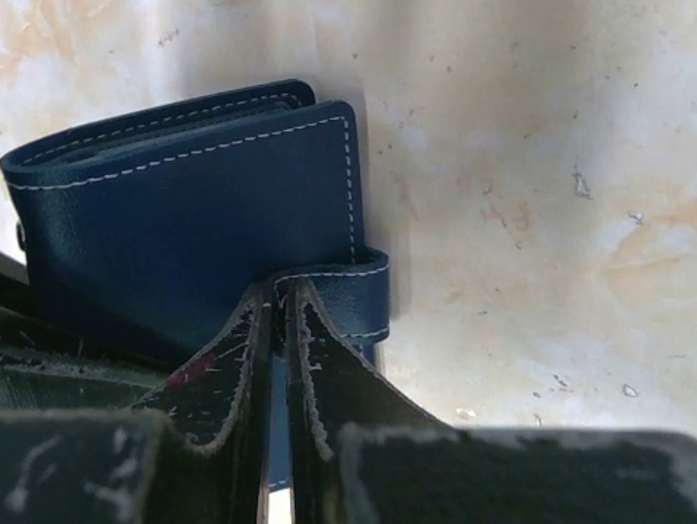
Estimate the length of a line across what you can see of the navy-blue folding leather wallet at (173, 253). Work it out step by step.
Physical span ~ 7.3 cm
Edges: (32, 286), (362, 210)
Span in pixels = sqrt((362 - 32)**2 + (286 - 210)**2) = 339 px
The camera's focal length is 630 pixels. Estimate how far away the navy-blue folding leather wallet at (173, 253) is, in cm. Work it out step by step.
Distance = focal length * physical span / span in pixels = 630 * 7.3 / 339 = 13.6 cm
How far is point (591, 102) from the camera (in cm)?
12.1
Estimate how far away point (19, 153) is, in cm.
12.7
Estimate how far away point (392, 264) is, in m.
0.158
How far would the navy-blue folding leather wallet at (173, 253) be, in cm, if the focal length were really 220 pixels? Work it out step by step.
Distance = focal length * physical span / span in pixels = 220 * 7.3 / 339 = 4.7 cm
